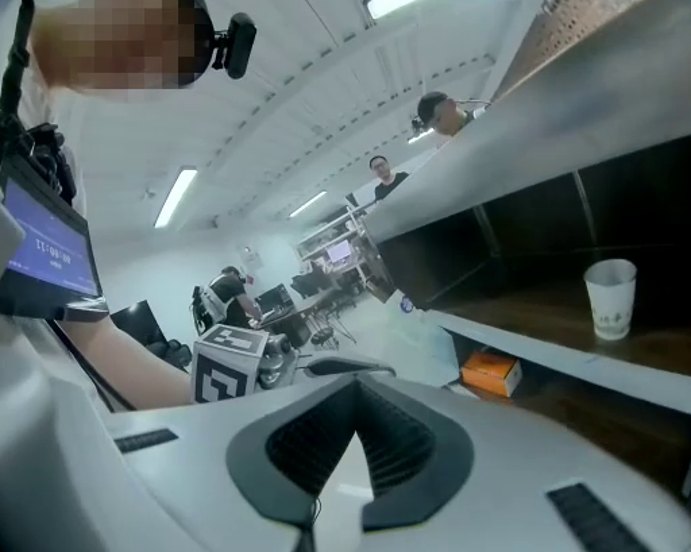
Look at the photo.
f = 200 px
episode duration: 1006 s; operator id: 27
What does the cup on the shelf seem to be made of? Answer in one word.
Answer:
Paper
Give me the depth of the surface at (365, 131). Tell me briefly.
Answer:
2.92 meters.
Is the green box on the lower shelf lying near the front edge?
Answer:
The box on the lower shelf is orange, not green.
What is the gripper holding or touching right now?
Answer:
The gripper isn't holding or touching anything.
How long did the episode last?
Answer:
1006 s
